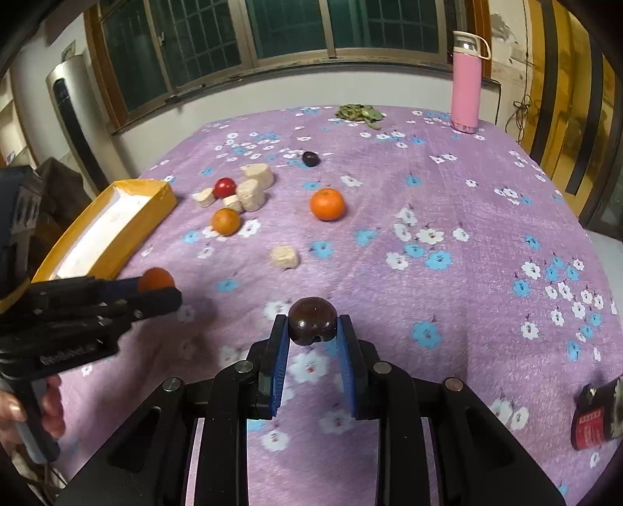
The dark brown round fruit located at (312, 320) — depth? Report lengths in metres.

0.111 metres

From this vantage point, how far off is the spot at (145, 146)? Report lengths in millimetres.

1413 millimetres

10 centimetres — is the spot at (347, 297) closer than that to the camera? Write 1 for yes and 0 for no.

0

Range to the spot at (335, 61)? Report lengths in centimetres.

89.6 centimetres

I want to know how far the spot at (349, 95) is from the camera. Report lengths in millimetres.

1010 millimetres

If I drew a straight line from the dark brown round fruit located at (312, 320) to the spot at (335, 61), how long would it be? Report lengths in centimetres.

130.2 centimetres

